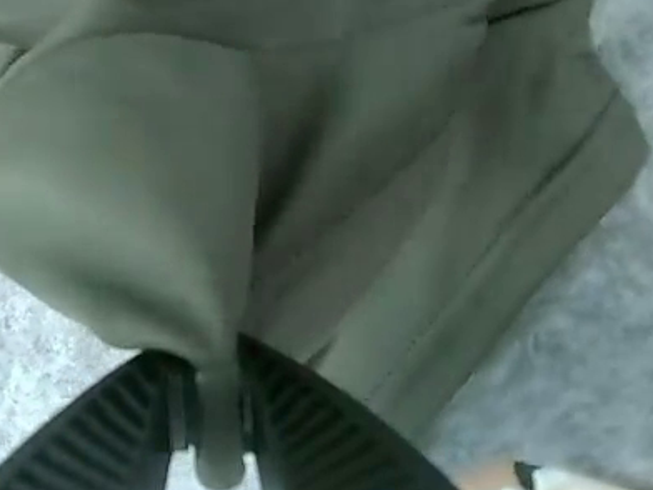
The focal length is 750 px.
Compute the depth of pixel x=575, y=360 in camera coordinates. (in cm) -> around 22.7 cm
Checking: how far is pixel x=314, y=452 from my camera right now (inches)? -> around 4.0 in
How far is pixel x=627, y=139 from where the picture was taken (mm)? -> around 206 mm
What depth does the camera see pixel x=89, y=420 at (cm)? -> around 10.4 cm
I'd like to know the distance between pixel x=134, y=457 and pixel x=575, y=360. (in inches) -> around 6.3 in
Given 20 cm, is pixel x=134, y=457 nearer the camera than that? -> yes
